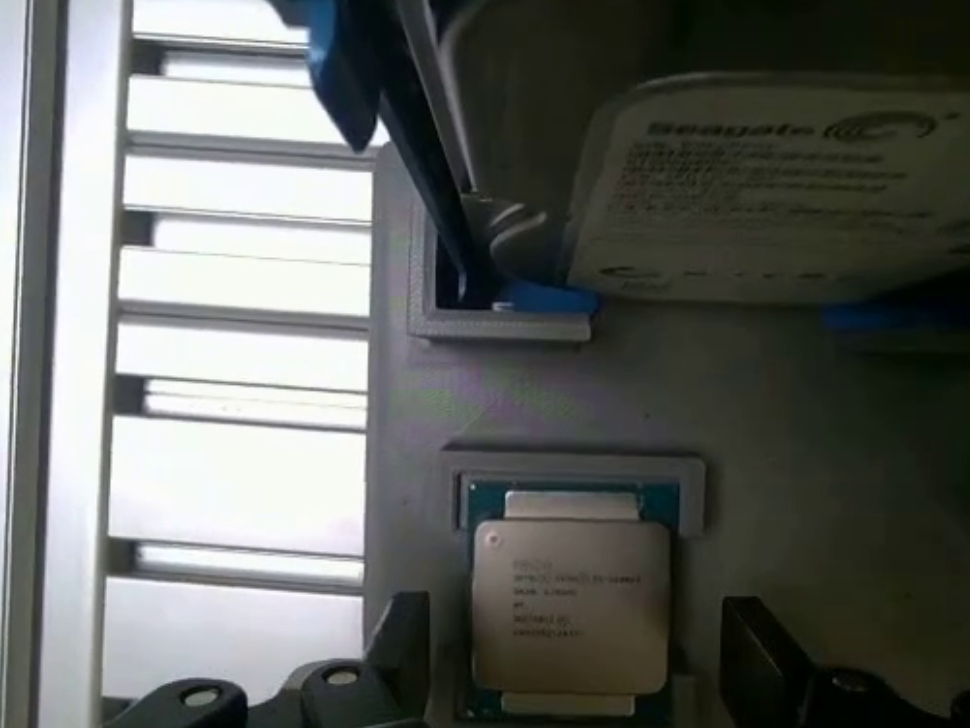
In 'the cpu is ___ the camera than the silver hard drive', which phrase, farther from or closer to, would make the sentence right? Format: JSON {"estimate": "farther from"}
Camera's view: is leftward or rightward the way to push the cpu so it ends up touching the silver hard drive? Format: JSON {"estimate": "rightward"}
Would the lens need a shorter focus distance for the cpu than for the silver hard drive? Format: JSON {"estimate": "no"}
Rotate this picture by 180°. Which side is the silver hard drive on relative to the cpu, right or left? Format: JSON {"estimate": "left"}
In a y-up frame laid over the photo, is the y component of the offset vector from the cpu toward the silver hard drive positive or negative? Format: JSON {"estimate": "positive"}
